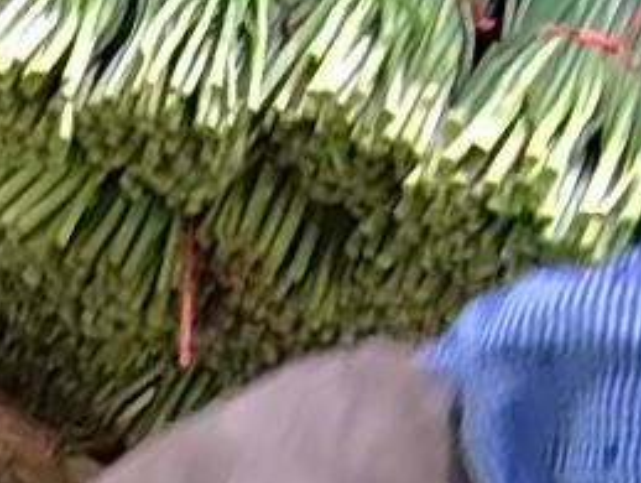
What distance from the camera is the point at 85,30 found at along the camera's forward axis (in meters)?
0.639

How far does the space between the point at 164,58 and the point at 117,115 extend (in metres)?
0.038

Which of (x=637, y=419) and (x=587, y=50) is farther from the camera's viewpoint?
(x=587, y=50)

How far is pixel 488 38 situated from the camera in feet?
2.241

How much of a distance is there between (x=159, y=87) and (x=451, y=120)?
129mm

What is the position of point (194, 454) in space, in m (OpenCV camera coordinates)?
(-0.030, 0.050, 0.334)

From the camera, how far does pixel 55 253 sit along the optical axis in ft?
2.234

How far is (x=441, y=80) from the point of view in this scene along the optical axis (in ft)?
2.143

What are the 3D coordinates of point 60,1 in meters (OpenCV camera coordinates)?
(-0.120, -0.111, 0.647)

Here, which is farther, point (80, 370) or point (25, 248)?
point (80, 370)

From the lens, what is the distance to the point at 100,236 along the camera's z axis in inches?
26.75

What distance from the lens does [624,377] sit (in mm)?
310

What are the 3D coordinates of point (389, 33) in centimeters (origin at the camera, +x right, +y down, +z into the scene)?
(3.1, -9.3, 62.3)

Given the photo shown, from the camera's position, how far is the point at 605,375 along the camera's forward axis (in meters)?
0.313

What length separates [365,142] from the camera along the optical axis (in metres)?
0.628

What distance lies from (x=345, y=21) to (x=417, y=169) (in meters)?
0.078

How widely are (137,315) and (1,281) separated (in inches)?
3.54

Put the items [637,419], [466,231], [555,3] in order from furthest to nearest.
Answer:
[555,3] → [466,231] → [637,419]

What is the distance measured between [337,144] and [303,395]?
29.4 centimetres

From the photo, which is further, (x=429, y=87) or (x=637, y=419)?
(x=429, y=87)

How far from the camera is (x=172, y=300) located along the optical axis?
0.681 metres

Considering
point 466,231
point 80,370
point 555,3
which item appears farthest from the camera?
point 80,370
